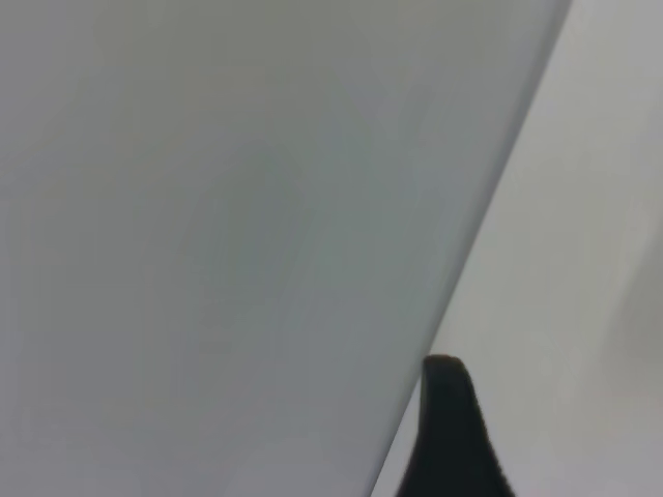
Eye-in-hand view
> What's the depth to pixel (489, 40)? Answer in inches.
24.9 inches
> How much distance separates the camera from pixel (522, 450)? Answer in inches.
24.2 inches
> How far away does pixel (473, 221) sit from the point where this was shot? Answer in inches.
27.2 inches
> Please tell me the depth of pixel (476, 318) as seen from the camera. Answer in inches.
26.5 inches
> Is pixel (408, 343) further away from the camera than pixel (599, 438)? (yes/no)
yes
> Can you tell how far pixel (633, 153) is from the camera? Answer in inches.
23.1 inches
> Pixel (522, 450) to pixel (476, 318), how far? Answer in inches.
5.4 inches
> How far off is pixel (489, 40) from pixel (633, 153)? Answer in inches.
6.9 inches
